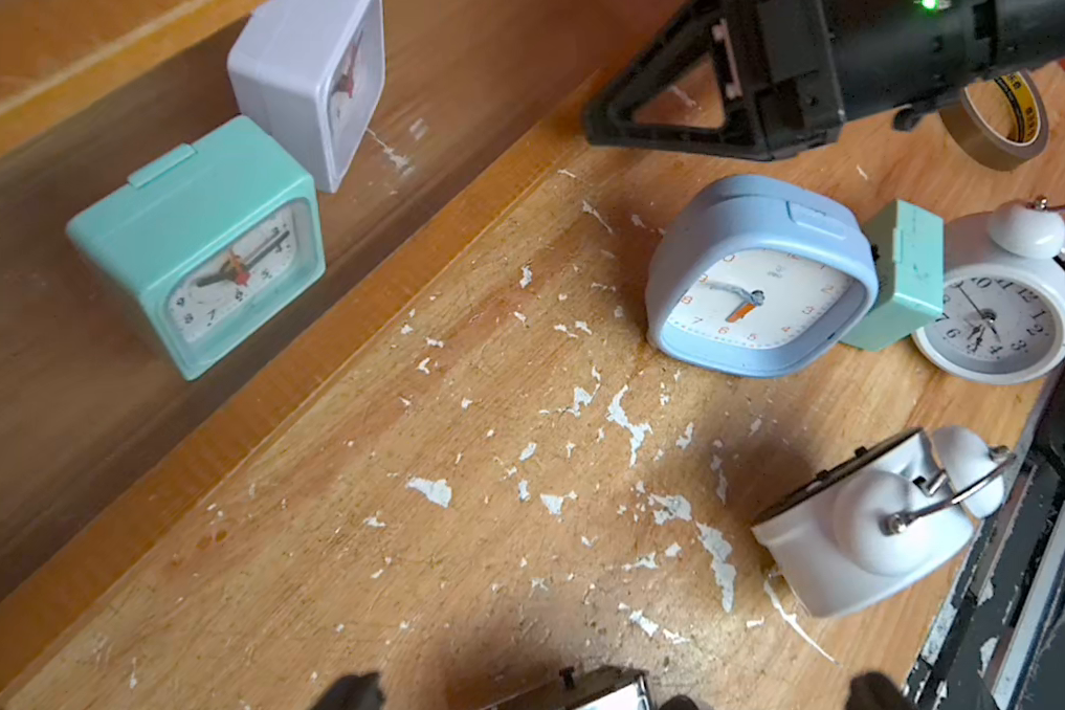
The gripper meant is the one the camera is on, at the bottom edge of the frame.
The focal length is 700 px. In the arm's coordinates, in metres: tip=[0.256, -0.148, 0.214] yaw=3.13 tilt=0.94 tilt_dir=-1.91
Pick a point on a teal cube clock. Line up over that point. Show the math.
Teal cube clock: pixel (204, 245)
Spot straight below the gripper: (388, 655)
Gap right in the picture ≈ -0.076 m
Gap up in the picture ≈ 0.106 m
Picture right, in the arm's axes = (cos(yaw), sin(yaw)) = (cos(3.13), sin(3.13)) = (-1.000, 0.012)
Picture up, in the arm's axes = (-sin(yaw), cos(yaw)) = (-0.012, -1.000)
Move = gap right × picture right + gap up × picture up = -0.076 × (-1.000, 0.012) + 0.106 × (-0.012, -1.000) = (0.075, -0.107) m
Target = tip + move = (0.256, -0.148) + (0.075, -0.107) = (0.331, -0.255) m
Distance to move = √(0.075² + (-0.107)²) = 0.131 m
Lined up to begin with (within 0.02 m)? 0.131 ≥ 0.02, so no
